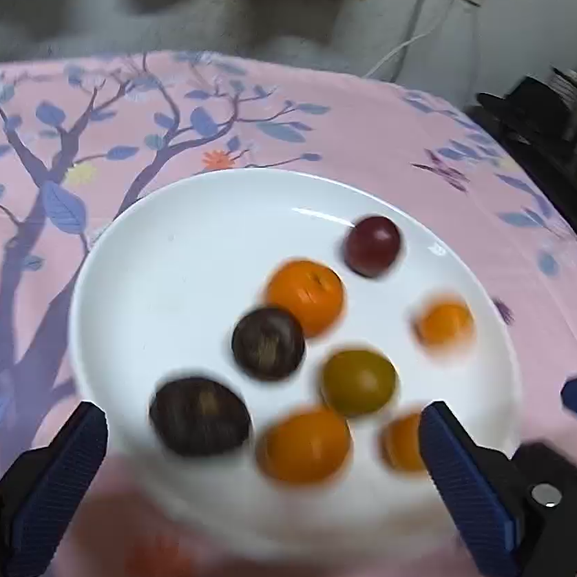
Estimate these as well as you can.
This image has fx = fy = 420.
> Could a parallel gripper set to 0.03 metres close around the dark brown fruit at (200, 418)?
nope
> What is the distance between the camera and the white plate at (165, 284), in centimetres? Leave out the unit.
23.9
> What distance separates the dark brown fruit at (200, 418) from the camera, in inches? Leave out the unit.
6.7
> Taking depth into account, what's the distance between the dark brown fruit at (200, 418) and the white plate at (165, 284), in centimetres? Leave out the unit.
9.4
